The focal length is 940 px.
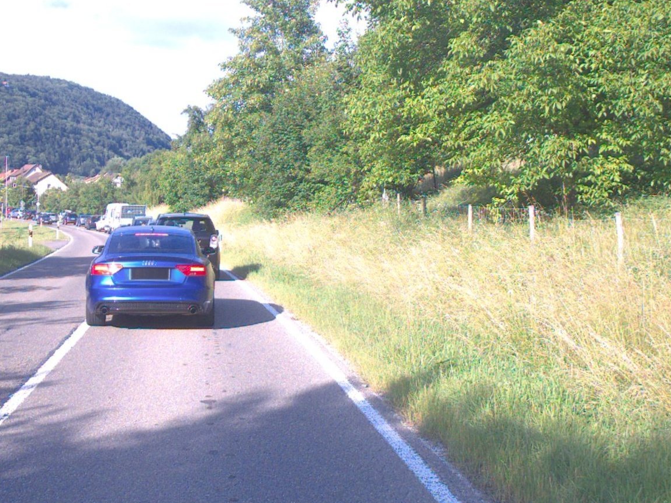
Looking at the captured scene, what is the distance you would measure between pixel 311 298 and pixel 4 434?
10888 mm

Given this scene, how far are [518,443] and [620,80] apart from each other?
1390 cm

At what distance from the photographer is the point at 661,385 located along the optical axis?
23.9ft

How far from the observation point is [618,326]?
8096 millimetres

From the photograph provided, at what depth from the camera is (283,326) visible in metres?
13.6

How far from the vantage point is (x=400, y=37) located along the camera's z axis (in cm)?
2068

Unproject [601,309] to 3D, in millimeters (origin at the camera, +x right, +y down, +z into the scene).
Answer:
(2282, 472, 8349)

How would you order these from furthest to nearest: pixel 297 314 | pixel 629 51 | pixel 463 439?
pixel 629 51 → pixel 297 314 → pixel 463 439

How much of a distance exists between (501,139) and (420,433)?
13.5 meters

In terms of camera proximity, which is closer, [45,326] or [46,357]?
[46,357]

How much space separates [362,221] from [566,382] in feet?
79.1

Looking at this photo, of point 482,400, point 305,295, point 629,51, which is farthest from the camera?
point 629,51

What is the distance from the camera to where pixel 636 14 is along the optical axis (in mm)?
19100

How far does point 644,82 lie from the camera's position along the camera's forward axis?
729 inches

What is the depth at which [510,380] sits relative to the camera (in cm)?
817

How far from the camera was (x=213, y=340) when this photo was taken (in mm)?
12046

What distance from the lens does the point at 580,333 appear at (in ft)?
28.7

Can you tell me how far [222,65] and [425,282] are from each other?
39799 millimetres

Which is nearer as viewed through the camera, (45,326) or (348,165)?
(45,326)

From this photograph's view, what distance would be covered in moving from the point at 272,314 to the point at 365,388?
6679 mm

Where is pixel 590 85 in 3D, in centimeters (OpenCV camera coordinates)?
(552, -344, 2086)

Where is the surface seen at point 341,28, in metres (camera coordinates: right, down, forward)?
(0.21, -8.29, 36.61)
